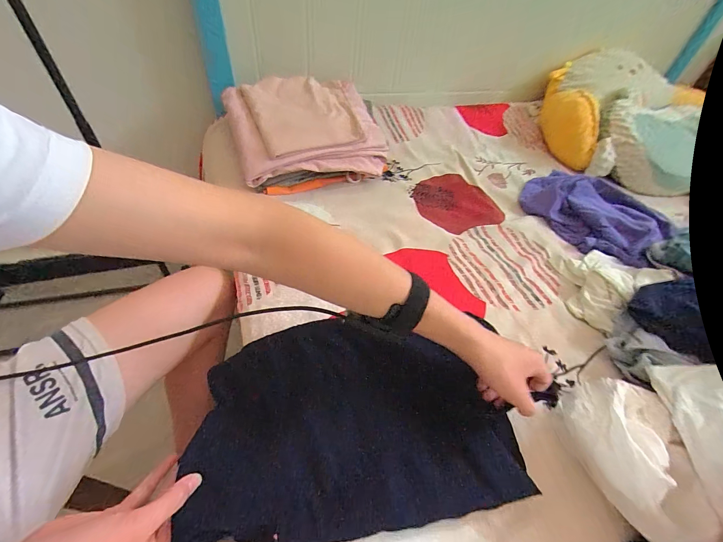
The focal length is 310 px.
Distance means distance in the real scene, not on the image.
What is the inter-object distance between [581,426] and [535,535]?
0.133 metres

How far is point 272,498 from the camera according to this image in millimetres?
328

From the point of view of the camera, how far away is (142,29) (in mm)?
897

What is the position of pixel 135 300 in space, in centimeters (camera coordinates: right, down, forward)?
(-37.1, 4.8, 51.6)

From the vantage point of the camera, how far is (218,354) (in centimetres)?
55.9

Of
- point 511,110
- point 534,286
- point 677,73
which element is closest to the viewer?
point 534,286

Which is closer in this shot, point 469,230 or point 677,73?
point 469,230

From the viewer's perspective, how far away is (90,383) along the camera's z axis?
1.337 ft

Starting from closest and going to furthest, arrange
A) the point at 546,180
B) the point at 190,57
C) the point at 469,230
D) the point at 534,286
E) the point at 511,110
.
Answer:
the point at 534,286
the point at 469,230
the point at 546,180
the point at 190,57
the point at 511,110

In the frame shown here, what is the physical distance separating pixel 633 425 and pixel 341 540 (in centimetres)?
35.7

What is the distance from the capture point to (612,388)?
1.365ft

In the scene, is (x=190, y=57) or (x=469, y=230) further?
(x=190, y=57)

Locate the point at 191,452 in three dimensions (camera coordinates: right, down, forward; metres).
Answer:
(-0.185, 0.198, 0.342)

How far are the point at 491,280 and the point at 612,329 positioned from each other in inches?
7.95

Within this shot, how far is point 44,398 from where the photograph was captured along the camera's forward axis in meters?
0.377

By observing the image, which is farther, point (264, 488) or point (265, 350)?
point (265, 350)

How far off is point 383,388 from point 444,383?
0.076 meters

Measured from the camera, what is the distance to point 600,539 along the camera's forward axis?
0.347 m

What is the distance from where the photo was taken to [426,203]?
0.736 meters

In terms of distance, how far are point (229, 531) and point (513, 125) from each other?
1256 millimetres

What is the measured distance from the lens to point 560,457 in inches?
15.22

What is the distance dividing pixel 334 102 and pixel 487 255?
1.757 ft

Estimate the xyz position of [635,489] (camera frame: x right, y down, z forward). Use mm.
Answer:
(291, 233, 334)
